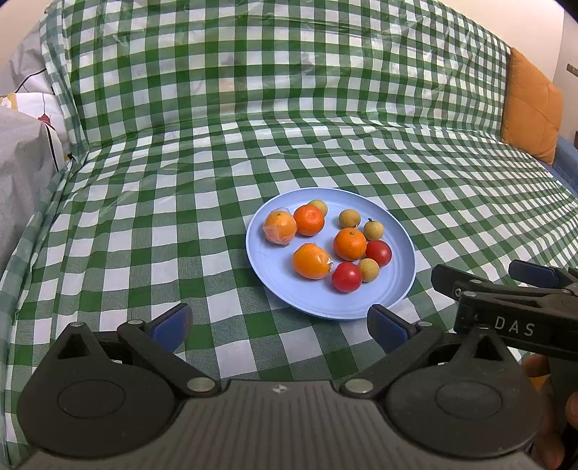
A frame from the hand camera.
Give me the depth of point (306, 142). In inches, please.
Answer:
Maybe 20.4 in.
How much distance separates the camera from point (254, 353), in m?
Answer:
Depth: 0.255 m.
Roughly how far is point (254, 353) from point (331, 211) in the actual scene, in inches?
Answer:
~8.9 in
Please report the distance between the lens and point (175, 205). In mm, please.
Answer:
Roughly 381 mm.
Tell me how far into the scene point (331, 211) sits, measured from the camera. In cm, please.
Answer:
Estimated at 38.8 cm.
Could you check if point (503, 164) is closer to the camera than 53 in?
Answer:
yes
